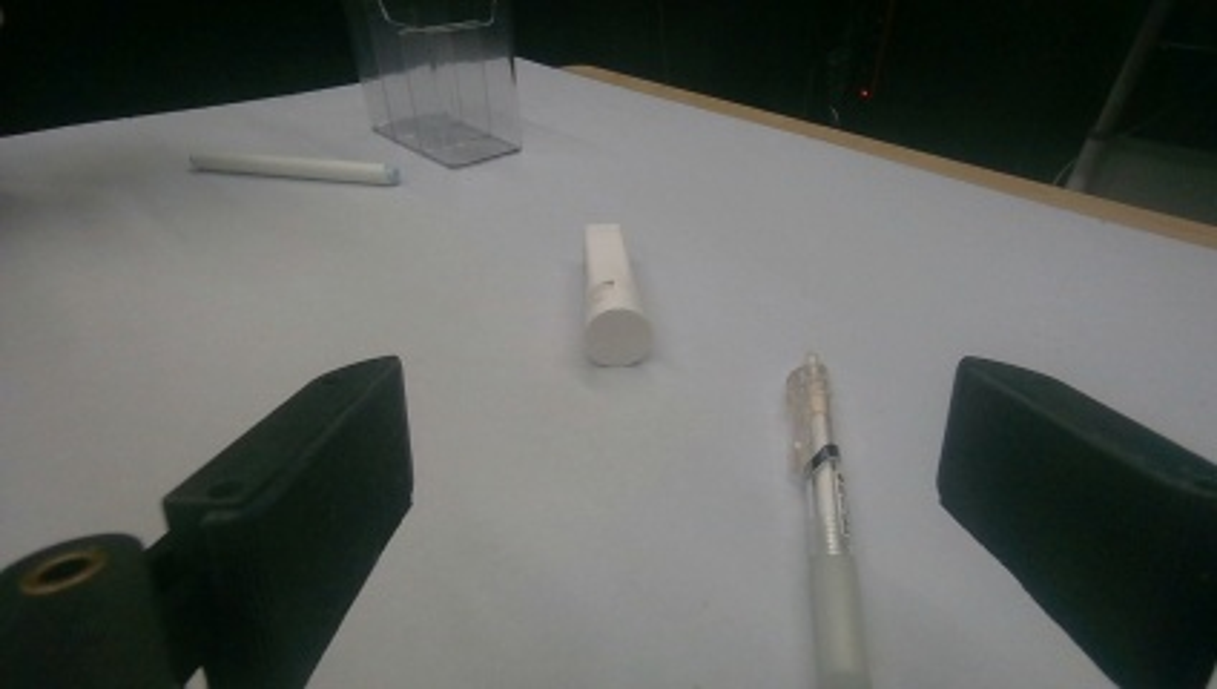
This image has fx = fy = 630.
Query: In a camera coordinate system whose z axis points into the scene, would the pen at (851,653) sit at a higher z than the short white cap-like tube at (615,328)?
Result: no
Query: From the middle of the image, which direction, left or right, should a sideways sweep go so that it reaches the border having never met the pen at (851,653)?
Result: left
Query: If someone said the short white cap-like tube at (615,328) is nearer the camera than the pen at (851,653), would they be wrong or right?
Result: wrong
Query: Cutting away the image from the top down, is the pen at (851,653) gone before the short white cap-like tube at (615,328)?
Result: no
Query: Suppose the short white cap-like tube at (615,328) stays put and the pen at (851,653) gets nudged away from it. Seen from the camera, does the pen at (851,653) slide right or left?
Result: right
